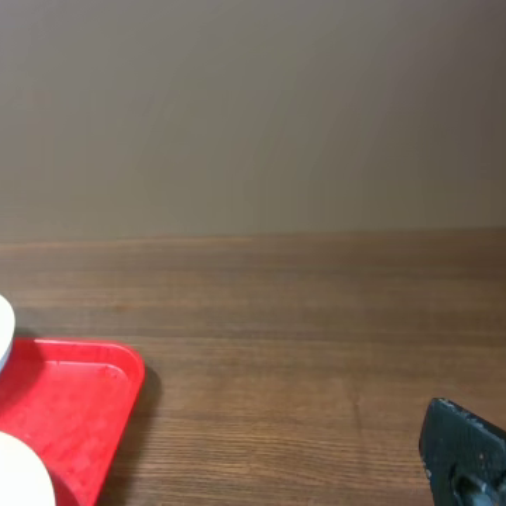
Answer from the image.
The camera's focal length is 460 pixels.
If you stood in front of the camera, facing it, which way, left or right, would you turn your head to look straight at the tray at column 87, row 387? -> right
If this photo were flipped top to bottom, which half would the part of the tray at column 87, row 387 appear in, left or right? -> left
